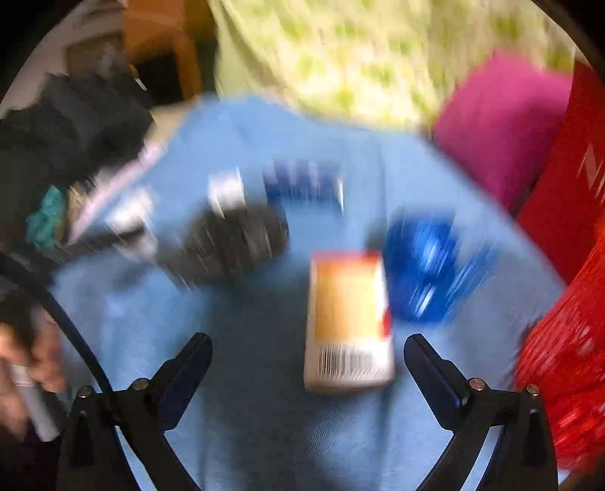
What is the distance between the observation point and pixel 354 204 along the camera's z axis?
25.2 centimetres

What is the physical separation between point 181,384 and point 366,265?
11.9 centimetres

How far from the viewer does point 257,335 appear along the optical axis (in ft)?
0.535

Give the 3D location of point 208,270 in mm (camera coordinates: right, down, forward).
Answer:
(-72, 3, 159)

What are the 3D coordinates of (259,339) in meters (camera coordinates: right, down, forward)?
(-0.034, 0.053, 0.161)

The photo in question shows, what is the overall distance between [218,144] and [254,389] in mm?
467

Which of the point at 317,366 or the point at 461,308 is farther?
the point at 461,308

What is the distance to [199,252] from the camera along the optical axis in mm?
157

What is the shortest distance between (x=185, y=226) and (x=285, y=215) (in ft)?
0.403

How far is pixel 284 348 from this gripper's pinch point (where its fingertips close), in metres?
0.038

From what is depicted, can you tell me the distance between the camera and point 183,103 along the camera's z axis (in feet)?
2.168

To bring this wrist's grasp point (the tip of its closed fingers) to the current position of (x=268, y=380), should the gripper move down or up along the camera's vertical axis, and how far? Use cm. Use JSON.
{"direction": "down", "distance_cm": 4.0}

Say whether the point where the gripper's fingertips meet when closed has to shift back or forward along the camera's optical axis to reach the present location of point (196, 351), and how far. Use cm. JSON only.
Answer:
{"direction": "back", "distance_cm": 4.3}

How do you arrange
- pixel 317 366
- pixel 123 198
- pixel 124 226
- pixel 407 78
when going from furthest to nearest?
1. pixel 407 78
2. pixel 123 198
3. pixel 124 226
4. pixel 317 366

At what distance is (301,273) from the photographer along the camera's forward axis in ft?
0.648

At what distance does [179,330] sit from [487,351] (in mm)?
256

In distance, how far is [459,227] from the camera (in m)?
0.231

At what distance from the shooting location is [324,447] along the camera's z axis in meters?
0.110

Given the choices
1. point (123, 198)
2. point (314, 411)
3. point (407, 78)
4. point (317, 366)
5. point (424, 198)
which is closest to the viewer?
point (317, 366)

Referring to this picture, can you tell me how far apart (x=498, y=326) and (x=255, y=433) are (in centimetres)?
21.5

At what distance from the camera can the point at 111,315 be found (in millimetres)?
168

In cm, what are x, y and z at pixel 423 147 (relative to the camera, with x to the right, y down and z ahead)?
(25.4, -26.0, 41.2)

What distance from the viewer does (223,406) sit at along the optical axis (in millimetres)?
128

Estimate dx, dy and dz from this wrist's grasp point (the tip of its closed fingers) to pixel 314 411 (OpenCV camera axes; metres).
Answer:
(0.004, 0.055, -0.003)

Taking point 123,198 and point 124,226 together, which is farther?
point 123,198

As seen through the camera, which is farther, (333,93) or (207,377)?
(333,93)

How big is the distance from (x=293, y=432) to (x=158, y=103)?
111.7 cm
